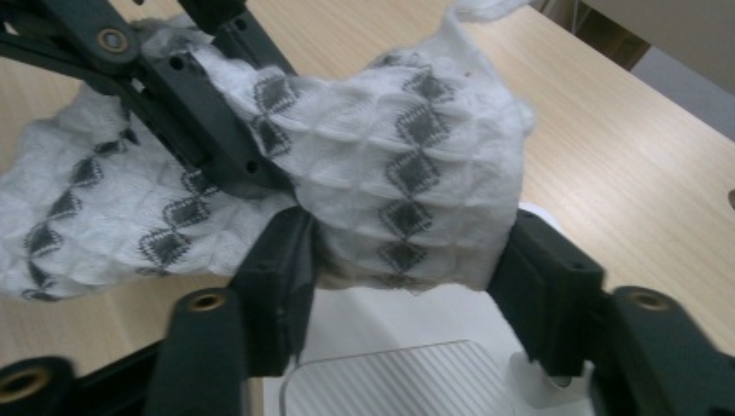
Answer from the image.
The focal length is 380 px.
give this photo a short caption robot grippers holding a patterned cloth
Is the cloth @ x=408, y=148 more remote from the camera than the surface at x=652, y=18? No
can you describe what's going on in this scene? a black gripper at the bottom of the view is holding a white cloth with dark grey diamond patterns, and another black gripper or arm reaches in from the upper left over the same cloth. below the cloth there's a white object with a ribbed panel, sitting on a light wood surface.
